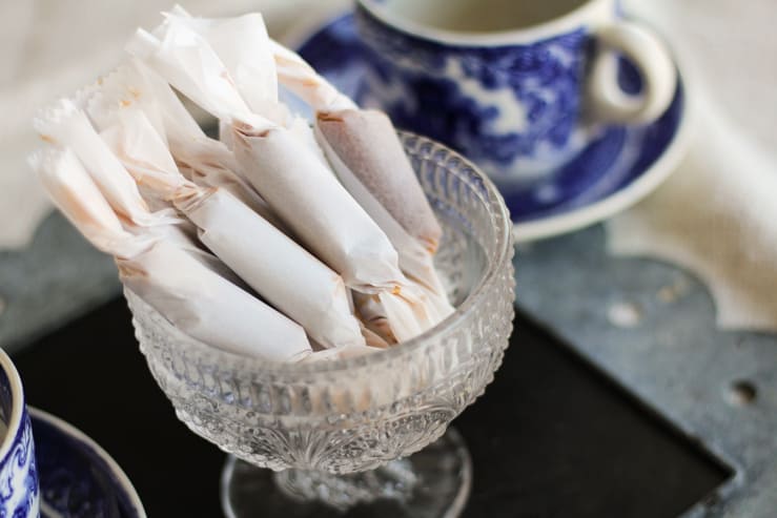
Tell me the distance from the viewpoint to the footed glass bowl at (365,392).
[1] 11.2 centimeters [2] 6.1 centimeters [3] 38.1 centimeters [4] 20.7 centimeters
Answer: [3]
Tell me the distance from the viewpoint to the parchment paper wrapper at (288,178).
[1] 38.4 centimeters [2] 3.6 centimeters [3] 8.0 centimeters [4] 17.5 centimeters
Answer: [1]
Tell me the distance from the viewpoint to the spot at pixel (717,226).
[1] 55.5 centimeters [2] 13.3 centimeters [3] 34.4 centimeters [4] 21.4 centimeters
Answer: [1]
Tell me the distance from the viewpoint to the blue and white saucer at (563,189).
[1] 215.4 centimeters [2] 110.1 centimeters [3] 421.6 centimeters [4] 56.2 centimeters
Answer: [4]
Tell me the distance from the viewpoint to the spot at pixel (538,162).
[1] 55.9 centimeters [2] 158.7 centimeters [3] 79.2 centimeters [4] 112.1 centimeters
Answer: [1]
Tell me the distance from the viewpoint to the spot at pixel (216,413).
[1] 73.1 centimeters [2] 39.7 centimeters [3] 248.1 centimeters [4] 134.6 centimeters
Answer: [2]
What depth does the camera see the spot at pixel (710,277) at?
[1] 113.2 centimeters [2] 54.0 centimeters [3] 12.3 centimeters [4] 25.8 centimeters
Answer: [2]
